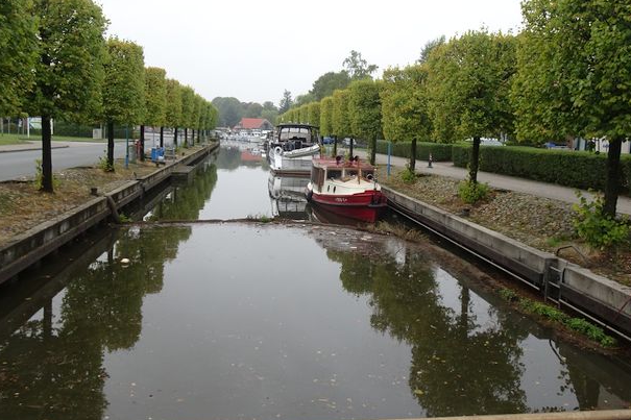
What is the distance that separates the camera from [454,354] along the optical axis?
7787 mm

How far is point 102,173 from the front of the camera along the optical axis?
21716 mm

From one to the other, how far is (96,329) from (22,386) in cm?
192

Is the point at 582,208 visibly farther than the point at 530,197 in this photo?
No

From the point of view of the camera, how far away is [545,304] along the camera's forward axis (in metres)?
9.86

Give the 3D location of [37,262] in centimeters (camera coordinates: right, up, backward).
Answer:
(-586, -109, -1139)

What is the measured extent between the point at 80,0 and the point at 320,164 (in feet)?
36.6

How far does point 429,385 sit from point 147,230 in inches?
450

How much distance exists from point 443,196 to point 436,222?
283 cm

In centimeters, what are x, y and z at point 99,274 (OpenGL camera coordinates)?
(-459, -137, -1148)

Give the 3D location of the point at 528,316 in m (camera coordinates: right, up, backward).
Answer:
(3.86, -1.93, -9.47)

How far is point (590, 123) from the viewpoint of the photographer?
910 cm

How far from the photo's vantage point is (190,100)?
51.2 m

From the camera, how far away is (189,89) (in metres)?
52.2

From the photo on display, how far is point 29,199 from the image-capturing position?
13933 millimetres

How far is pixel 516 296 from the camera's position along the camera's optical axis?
10462 mm

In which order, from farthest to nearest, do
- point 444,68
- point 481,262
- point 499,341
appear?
point 444,68 > point 481,262 > point 499,341

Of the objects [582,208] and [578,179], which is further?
[578,179]

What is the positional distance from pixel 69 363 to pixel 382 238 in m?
10.4

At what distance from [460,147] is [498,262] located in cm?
1874

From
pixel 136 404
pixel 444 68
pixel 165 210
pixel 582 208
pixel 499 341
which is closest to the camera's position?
pixel 136 404

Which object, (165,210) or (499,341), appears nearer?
(499,341)

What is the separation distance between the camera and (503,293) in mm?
10711
